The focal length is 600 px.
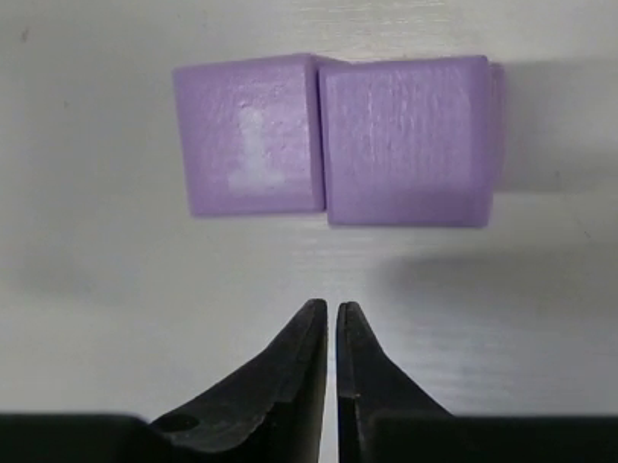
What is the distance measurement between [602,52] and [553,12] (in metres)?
0.01

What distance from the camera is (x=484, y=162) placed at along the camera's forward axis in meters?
0.10

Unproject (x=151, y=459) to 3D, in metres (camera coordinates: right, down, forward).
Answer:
(-0.009, 0.013, 0.035)

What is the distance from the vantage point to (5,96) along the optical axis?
0.21 metres

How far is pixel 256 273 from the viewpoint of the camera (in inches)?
7.44

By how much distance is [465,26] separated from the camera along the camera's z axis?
5.97 inches

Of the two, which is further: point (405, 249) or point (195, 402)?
point (405, 249)

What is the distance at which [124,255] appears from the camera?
0.673ft

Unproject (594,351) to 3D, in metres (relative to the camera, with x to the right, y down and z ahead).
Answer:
(0.078, 0.033, 0.157)

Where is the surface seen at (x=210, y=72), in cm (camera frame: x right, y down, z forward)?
(-1.8, -3.0, 11.5)

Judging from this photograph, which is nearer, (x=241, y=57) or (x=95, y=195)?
(x=241, y=57)

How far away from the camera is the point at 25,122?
0.21m

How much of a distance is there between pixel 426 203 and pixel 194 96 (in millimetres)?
49

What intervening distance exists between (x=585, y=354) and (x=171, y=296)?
130mm

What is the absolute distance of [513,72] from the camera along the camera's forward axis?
15.0 centimetres

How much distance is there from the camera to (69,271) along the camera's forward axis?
0.21 meters

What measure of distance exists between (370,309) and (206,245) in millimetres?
56

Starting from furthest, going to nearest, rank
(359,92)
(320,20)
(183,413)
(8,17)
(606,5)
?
1. (8,17)
2. (320,20)
3. (606,5)
4. (359,92)
5. (183,413)

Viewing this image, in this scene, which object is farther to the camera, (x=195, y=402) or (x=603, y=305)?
(x=603, y=305)

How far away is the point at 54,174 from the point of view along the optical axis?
0.683 ft

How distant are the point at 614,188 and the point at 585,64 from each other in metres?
0.03

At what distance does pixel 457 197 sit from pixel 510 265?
0.07 metres

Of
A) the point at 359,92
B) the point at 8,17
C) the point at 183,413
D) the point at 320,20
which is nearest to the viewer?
the point at 183,413
